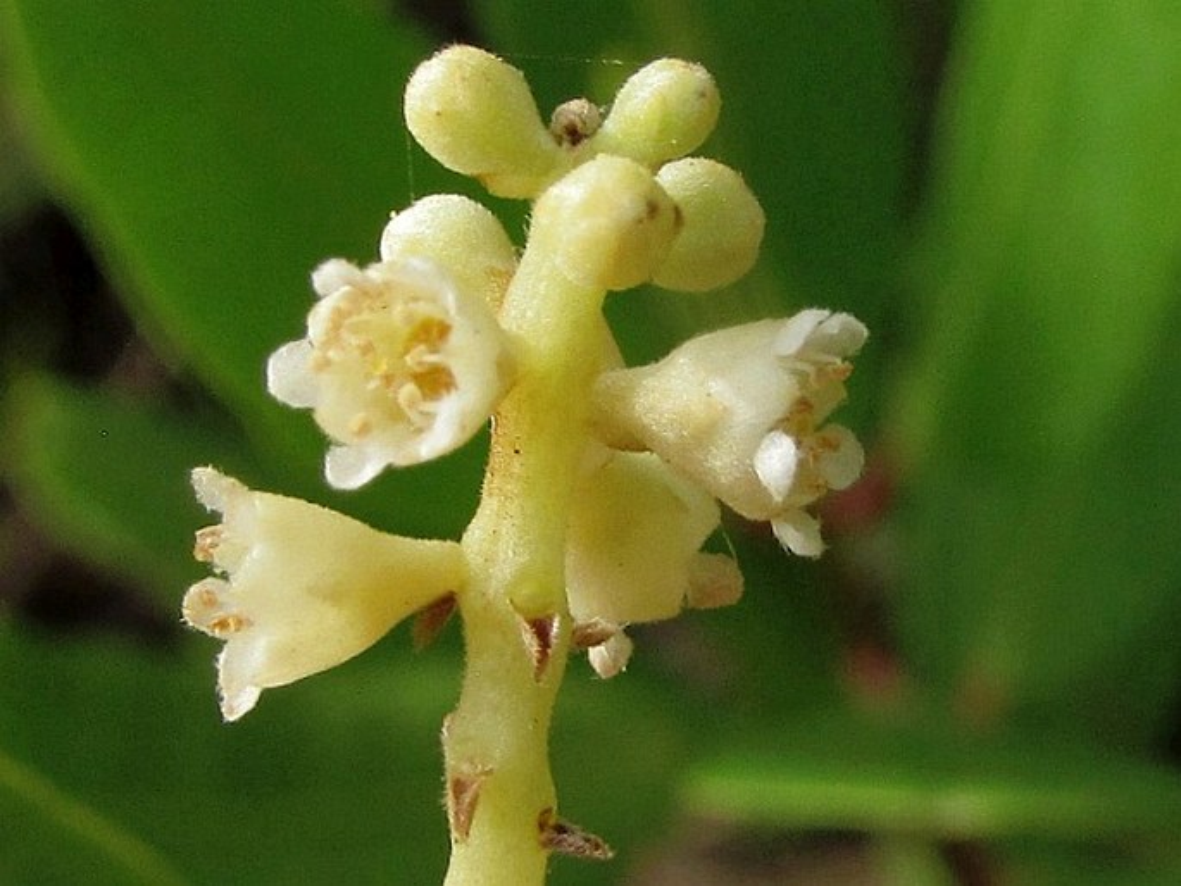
Please compute the straight-line distance between the flower petal at <778, 462> and the green stem at <521, 581>. Give it in inches. Just the number.
0.2

Give me the direct distance from the small brown scale on stem at <571, 838> to the white flower at <300, 585>. Give it in inches. Just the number.
0.3

